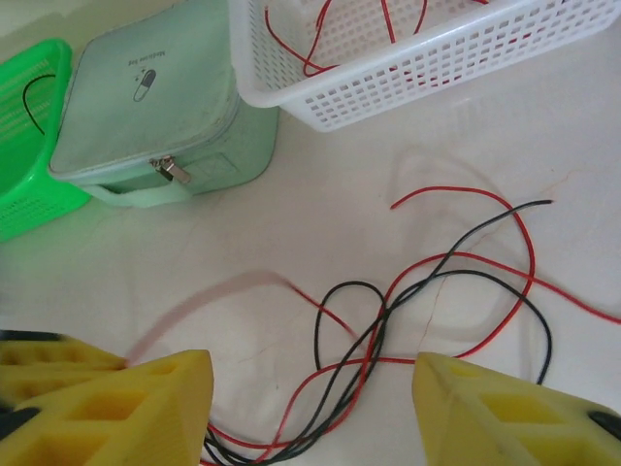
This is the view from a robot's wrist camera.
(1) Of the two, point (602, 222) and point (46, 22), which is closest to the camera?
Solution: point (602, 222)
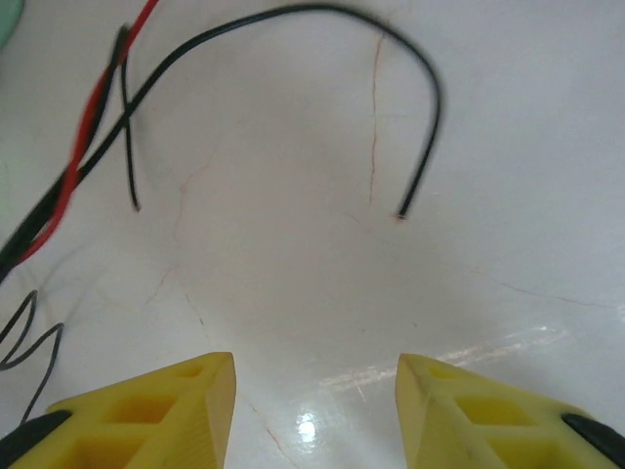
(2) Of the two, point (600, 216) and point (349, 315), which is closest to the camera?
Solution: point (600, 216)
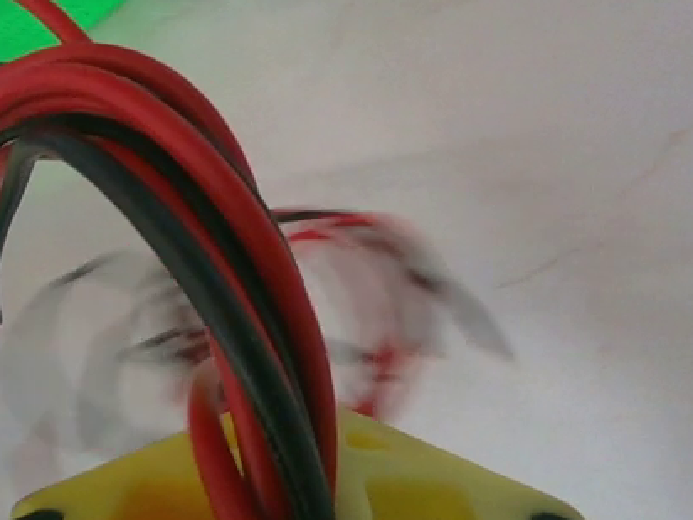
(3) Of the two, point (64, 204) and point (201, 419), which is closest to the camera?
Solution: point (201, 419)
